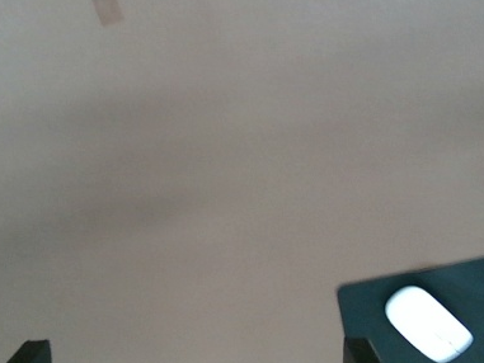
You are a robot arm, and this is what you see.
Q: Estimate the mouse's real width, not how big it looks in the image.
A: 55 millimeters.
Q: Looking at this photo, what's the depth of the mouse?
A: 562 millimeters.
